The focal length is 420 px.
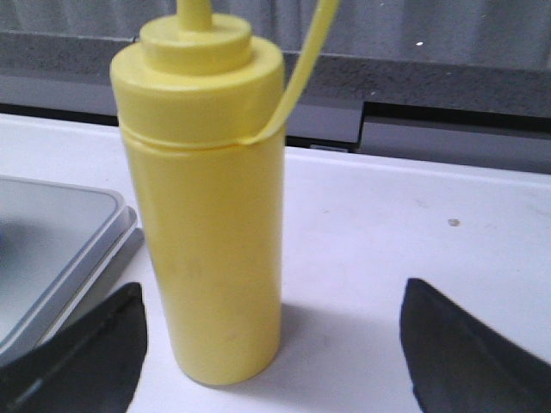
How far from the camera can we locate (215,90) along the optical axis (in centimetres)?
13.4

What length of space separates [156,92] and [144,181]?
1.45 inches

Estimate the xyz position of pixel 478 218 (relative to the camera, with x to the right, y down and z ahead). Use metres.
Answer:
(0.162, 0.017, 0.337)

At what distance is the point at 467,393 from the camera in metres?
0.086

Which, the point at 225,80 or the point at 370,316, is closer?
the point at 225,80

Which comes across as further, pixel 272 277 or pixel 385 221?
pixel 385 221

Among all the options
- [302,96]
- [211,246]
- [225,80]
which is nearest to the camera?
[225,80]

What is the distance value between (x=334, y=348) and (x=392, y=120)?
0.247 meters

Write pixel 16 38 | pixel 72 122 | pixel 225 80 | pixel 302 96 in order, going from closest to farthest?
1. pixel 225 80
2. pixel 302 96
3. pixel 16 38
4. pixel 72 122

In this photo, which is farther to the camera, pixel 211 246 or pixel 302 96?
pixel 302 96

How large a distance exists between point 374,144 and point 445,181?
78 millimetres

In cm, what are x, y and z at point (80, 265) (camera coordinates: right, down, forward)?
(-11.4, 4.1, 25.3)

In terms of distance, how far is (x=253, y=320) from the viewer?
0.203m

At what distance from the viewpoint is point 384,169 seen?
1.308ft

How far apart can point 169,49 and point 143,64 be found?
0.046 feet

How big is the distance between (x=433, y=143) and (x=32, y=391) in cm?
39.8

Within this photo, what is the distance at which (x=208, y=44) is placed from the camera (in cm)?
13.5

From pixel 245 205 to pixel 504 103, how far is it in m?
0.291

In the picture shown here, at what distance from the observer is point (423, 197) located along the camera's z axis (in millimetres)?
361

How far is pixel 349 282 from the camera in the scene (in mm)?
283

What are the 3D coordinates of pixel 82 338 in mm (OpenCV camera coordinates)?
(-38, 28, 86)

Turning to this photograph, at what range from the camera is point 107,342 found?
0.094 metres

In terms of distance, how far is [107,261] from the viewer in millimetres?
277
